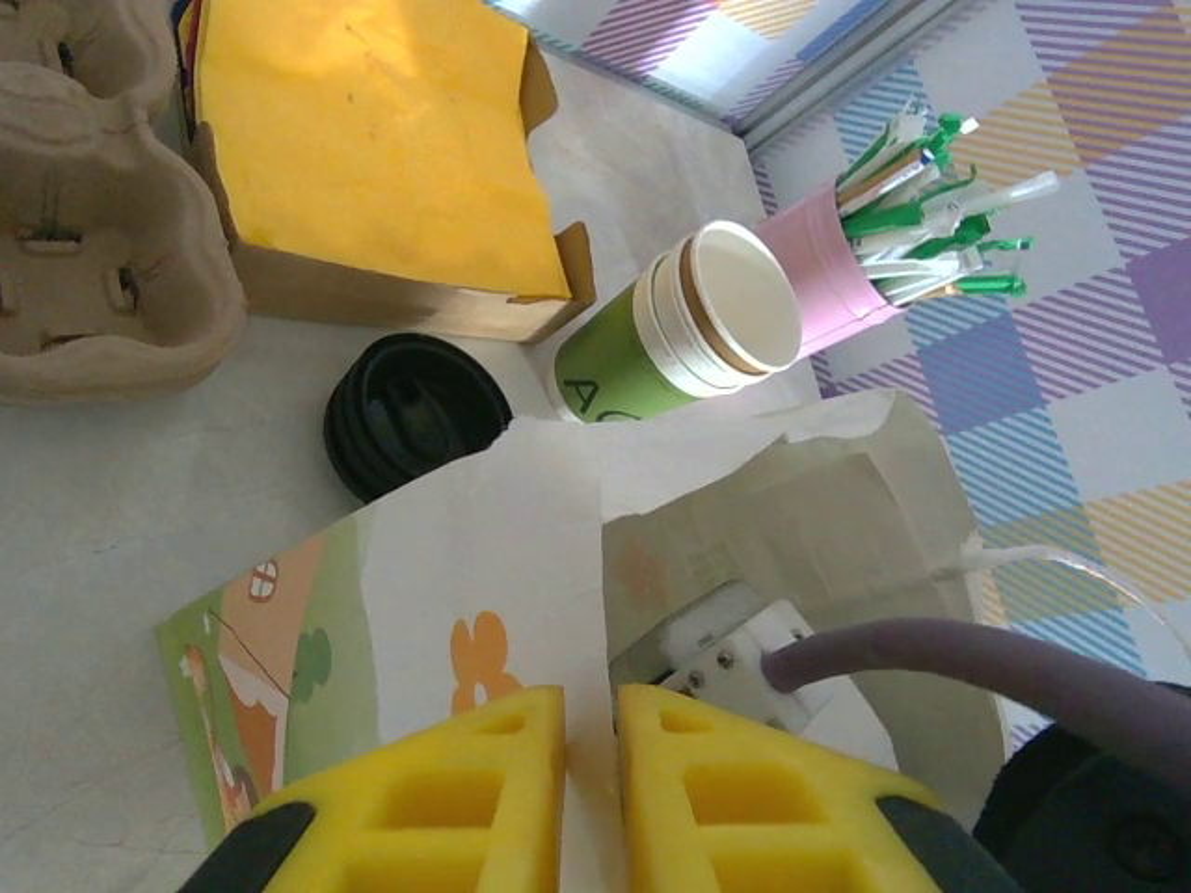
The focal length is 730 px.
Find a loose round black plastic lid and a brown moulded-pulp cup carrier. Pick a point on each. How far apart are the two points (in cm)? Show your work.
Loose round black plastic lid: at (414, 413), depth ≈ 36.6 cm
Brown moulded-pulp cup carrier: at (93, 242), depth ≈ 29.7 cm
Offset in the image plane ≈ 13.4 cm
Depth offset = 36.6 − 29.7 = 6.9 cm
Distance = √(offset in the image plane² + depth offset²) = √(13.4² + 6.9²) = 15.1 cm
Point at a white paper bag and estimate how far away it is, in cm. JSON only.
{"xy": [466, 577], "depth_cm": 12.9}
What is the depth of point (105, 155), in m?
0.277
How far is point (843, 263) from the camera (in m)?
0.466
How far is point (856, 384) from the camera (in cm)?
74.6
